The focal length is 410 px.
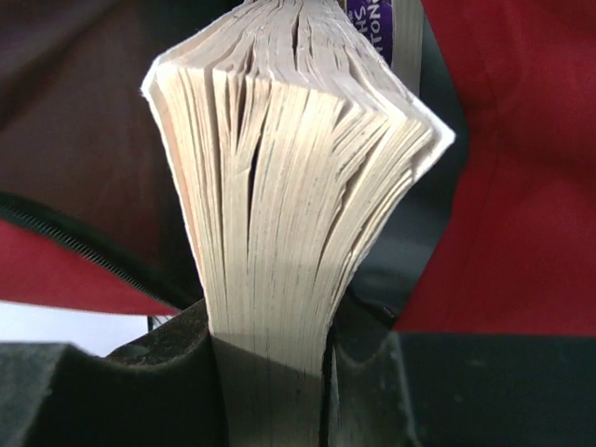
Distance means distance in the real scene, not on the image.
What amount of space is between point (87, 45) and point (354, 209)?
7.32 inches

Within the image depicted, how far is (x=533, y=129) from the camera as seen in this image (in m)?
0.185

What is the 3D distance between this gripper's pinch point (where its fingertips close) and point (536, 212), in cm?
12.1

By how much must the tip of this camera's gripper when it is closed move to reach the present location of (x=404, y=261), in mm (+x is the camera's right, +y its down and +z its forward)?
(83, 8, 138)

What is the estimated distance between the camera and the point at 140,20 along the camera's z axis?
214mm

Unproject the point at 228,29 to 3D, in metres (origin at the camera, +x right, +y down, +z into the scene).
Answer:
(-0.015, -0.041, 0.086)

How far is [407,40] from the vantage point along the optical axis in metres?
0.245

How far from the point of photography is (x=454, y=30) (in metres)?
0.196

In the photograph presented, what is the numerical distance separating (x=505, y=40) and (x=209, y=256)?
7.03 inches

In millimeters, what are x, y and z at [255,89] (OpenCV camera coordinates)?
(-7, -22, 68)

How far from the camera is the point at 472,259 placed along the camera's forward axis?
7.61 inches

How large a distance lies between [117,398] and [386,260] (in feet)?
0.855

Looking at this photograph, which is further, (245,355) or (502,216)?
(502,216)

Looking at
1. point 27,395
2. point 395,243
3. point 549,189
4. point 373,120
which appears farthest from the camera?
point 395,243

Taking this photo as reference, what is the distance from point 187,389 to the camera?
0.061 m

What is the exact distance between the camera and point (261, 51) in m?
0.077

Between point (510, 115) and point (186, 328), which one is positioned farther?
point (510, 115)

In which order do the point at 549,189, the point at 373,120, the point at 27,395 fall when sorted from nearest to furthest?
the point at 27,395 < the point at 373,120 < the point at 549,189

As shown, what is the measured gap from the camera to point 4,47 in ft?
0.573

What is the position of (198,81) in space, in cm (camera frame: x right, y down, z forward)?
(-1.6, -2.3, 6.6)

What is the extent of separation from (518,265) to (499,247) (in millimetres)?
12

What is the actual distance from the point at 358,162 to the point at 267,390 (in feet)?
0.175

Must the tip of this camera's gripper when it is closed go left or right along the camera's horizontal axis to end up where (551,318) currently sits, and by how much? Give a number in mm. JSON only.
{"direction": "right", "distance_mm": 114}

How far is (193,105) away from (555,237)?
0.170m

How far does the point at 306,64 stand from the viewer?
0.076 metres

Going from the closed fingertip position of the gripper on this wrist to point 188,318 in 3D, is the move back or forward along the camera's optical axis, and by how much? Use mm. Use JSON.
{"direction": "back", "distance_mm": 58}

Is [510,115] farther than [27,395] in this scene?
Yes
